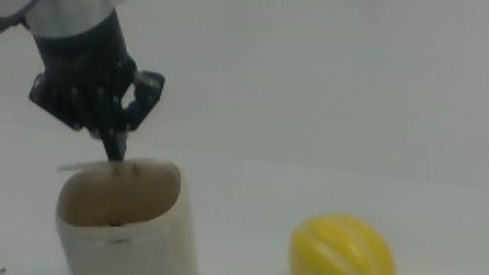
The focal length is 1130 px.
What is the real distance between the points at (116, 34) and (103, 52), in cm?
2.2
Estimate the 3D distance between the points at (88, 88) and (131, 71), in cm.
4.3
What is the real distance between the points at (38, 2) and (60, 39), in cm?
5.0
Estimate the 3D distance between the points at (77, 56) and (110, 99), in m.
0.07
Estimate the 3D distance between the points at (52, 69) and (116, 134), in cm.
11.2
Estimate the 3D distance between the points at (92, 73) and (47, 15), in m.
0.07
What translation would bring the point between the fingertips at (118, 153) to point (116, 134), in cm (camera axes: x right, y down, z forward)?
0.1, -1.6, -3.0
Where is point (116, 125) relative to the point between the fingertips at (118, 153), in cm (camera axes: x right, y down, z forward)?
0.2, -2.3, -4.8
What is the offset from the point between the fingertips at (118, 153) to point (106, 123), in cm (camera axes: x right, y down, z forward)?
-0.6, -2.5, -4.7
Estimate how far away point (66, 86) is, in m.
1.02
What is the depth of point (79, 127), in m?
1.06
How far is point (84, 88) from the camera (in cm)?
101.5
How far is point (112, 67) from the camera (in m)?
0.98
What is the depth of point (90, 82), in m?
1.01
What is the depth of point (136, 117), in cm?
103.2
